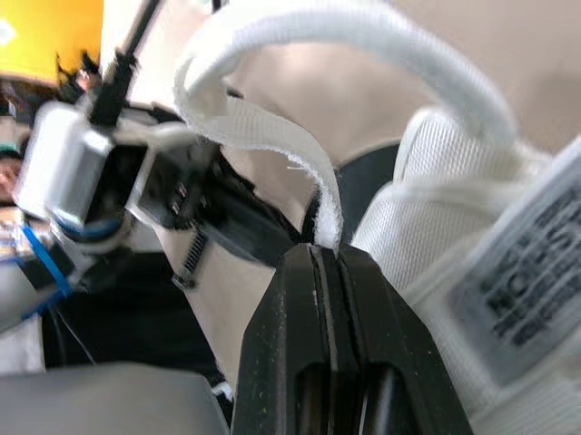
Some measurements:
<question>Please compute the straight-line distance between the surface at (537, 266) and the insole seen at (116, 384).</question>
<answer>I don't see the insole anywhere in the frame.</answer>
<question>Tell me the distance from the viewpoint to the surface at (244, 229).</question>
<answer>17.2cm</answer>
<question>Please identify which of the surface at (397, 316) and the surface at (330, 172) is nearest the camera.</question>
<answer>the surface at (397, 316)</answer>
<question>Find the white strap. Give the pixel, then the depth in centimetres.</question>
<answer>(272, 136), 8.3cm</answer>
